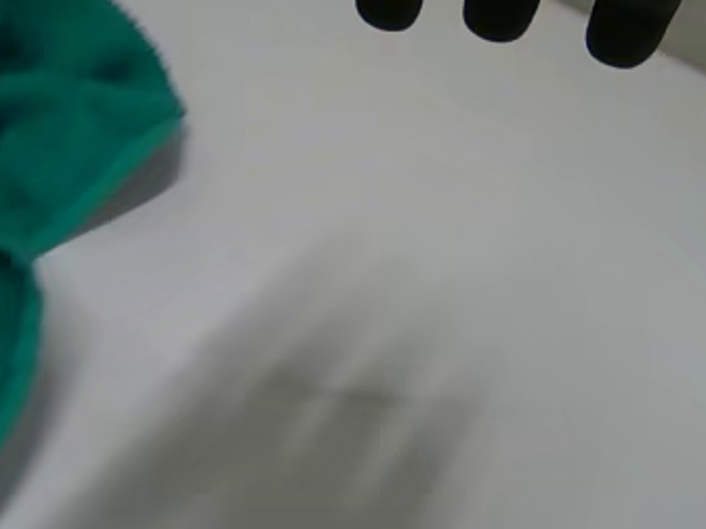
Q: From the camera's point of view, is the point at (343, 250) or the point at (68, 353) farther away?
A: The point at (343, 250) is deeper.
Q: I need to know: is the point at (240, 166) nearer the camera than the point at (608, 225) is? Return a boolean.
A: true
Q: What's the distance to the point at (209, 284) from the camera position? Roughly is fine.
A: About 30 cm from the camera.
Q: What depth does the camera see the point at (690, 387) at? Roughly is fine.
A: Close to 35 cm.
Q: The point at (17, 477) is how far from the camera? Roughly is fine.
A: It's 21 cm away.
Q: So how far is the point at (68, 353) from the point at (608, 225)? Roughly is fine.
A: About 28 cm.
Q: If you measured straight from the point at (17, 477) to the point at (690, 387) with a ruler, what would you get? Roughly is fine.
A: Best guess: 26 cm.
